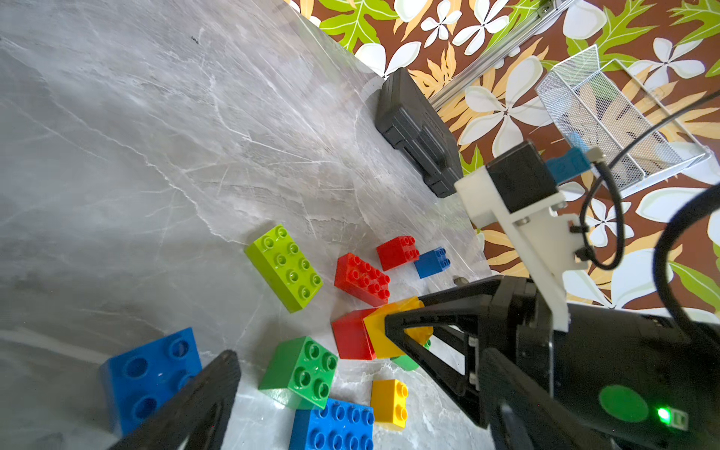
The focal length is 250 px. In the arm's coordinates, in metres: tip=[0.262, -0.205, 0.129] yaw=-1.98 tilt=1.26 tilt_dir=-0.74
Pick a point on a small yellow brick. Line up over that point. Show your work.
Small yellow brick: pixel (390, 403)
Where the gripper would land: (229, 391)
Gap right in the picture ~ 0.132 m
Gap up in the picture ~ 0.000 m
Picture right, in the arm's axes = (cos(yaw), sin(yaw)) = (cos(-1.98), sin(-1.98)) = (-0.398, -0.917)
Picture up, in the arm's axes = (-sin(yaw), cos(yaw)) = (0.917, -0.398)
Move = gap right * picture right + gap up * picture up = 0.132 * (-0.398, -0.917) + 0.000 * (0.917, -0.398) = (-0.053, -0.121) m
Target = tip + move = (0.262, -0.205) + (-0.053, -0.121) = (0.209, -0.326) m
Distance to move = sqrt((-0.053)**2 + (-0.121)**2) = 0.132 m
Already lined up (within 0.02 m)? 0.132 >= 0.02, so no
